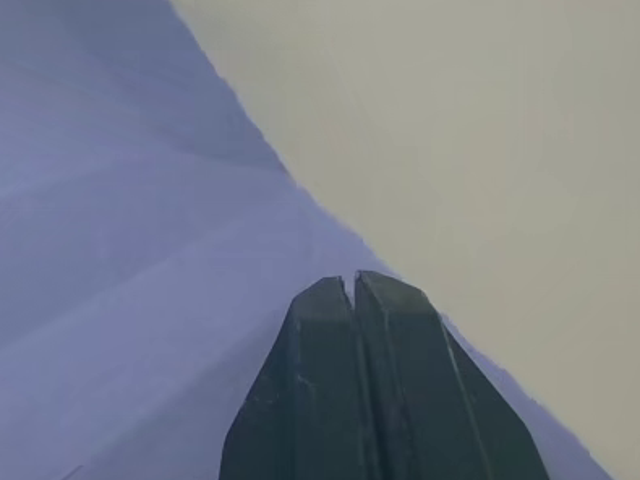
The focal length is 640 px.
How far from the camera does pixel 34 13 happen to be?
0.130m

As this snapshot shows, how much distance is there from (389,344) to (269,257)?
3.9 centimetres

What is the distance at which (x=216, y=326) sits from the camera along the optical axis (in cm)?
9.7

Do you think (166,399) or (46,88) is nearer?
(166,399)

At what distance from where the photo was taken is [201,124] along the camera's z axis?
12.1 cm

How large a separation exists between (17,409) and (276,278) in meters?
0.042

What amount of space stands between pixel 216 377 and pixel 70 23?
0.276ft

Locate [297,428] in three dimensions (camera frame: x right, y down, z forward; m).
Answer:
(-0.002, 0.018, 0.062)

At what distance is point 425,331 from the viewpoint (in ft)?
0.244

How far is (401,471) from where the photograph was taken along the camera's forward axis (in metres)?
0.061

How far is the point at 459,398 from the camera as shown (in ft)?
0.217

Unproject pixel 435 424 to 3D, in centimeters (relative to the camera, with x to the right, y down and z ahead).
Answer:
(1.1, 1.8, 6.3)

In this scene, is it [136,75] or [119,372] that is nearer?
[119,372]

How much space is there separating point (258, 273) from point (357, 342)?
0.113 ft

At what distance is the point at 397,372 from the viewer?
0.222ft

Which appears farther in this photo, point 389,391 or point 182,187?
point 182,187

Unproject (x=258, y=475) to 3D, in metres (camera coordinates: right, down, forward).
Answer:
(-0.006, 0.022, 0.061)

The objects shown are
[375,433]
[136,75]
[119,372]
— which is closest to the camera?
[375,433]

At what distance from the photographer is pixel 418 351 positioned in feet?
0.233

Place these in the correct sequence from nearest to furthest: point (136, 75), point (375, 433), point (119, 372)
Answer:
point (375, 433)
point (119, 372)
point (136, 75)

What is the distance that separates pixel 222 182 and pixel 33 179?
0.109 feet

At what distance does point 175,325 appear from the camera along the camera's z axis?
0.096 m
